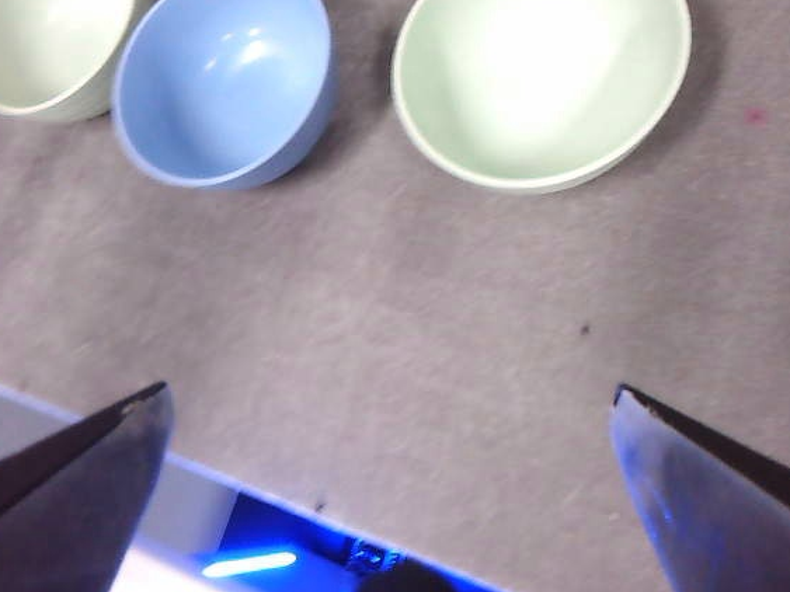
From the jaws, how far left or right is the blue bowl at [225, 72]? Reply in plain English. The left/right gap between the gripper fingers and the blue bowl at [225, 72] measures 10.9 cm to the left.
Up or down, in the image from the gripper's camera, to point the fingers at the blue bowl at [225, 72]? Reply in plain English. Pointing the TCP at the blue bowl at [225, 72] means moving it in the image up.
Tell me the distance from the camera to the blue bowl at [225, 72]. Reply in plain English. The depth of the blue bowl at [225, 72] is 41.1 cm.
